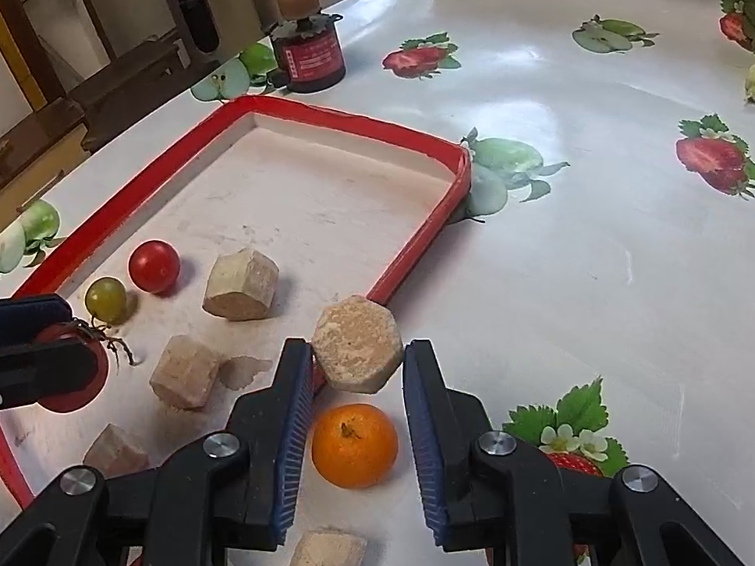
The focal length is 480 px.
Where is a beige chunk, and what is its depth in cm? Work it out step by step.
Pixel: (356, 342)
Endpoints: (335, 388), (378, 304)
Size in the image = √((378 − 335)² + (388 − 304)²) = 94 px
Physical size ≈ 2.4 cm
Distance from the camera = focal length × physical size / size in the image = 480 × 2.4 / 94 = 12.3 cm
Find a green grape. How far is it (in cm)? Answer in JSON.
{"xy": [105, 297], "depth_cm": 25.6}
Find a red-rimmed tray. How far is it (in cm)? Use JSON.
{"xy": [343, 198], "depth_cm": 30.2}
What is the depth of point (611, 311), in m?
0.210
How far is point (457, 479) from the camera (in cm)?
7.4
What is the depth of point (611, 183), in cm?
26.6
